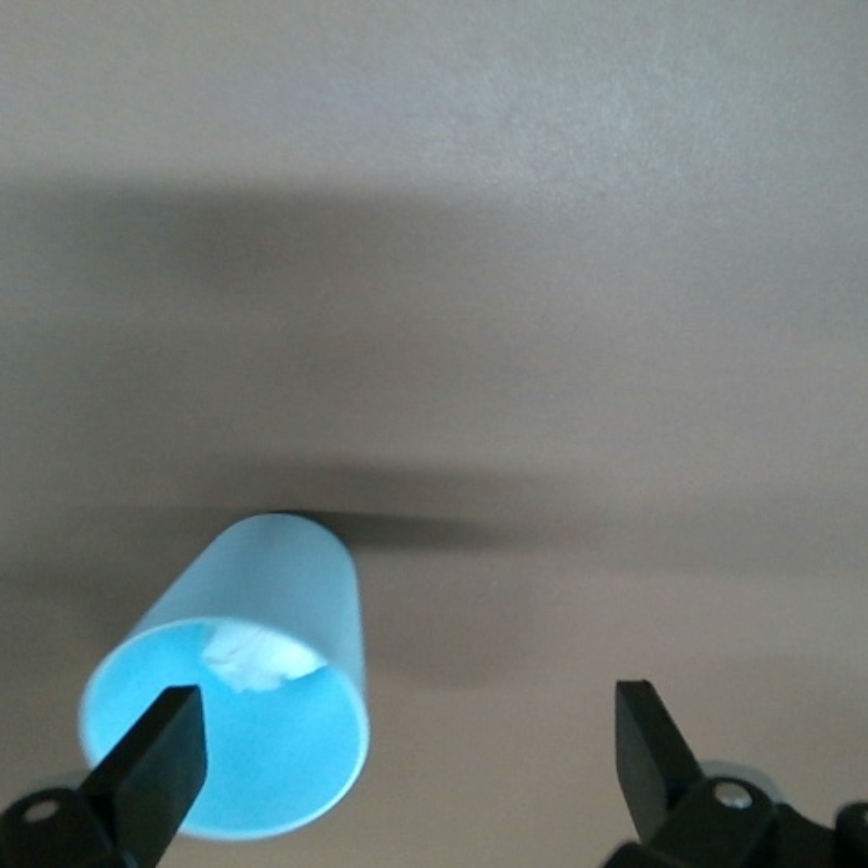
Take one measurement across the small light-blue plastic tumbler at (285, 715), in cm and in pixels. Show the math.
True span ≈ 7.6 cm
Edge pixels: (157, 600), (355, 778)
Apparent span = sqrt((355 - 157)^2 + (778 - 600)^2) = 266 px
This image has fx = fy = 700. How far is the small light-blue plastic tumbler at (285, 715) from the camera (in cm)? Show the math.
Depth = focal length * true span / apparent span = 700 * 7.6 / 266 = 20.0 cm
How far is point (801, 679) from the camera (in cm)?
29.4
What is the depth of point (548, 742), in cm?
30.1
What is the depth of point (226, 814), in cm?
20.8
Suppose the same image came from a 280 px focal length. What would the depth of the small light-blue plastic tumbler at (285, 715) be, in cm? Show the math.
Depth = focal length * true span / apparent span = 280 * 7.6 / 266 = 8.0 cm
